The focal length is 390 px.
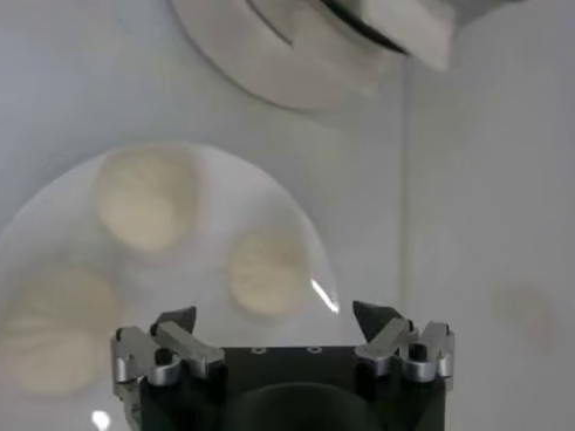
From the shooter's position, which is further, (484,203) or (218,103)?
(484,203)

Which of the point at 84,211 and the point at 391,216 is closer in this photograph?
the point at 84,211

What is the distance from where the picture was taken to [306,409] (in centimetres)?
12.4

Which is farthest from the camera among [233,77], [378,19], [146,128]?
[233,77]

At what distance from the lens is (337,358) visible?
0.156 meters

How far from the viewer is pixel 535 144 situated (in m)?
0.439

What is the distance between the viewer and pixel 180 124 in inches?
14.08

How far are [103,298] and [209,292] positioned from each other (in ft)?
0.299

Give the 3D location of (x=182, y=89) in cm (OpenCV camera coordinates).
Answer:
(-10.1, -12.0, 36.4)

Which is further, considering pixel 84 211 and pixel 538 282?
pixel 538 282

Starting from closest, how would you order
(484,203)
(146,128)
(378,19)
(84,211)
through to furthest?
(378,19) < (84,211) < (146,128) < (484,203)

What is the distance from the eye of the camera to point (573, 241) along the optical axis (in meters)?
0.388

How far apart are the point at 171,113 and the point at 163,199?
0.087m

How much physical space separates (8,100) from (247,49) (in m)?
0.194

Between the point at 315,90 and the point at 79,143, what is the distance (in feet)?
0.731

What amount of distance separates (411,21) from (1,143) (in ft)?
0.973

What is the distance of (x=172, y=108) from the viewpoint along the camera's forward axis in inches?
13.98

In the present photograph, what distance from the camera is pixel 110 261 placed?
29.5cm

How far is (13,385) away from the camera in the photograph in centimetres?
24.3

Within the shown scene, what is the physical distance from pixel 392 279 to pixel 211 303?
0.868 feet

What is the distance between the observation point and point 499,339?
16.21 inches

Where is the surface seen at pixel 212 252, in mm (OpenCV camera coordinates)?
(-69, 34, 351)

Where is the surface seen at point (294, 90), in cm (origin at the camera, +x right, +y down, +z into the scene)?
(0.6, -12.2, 38.0)
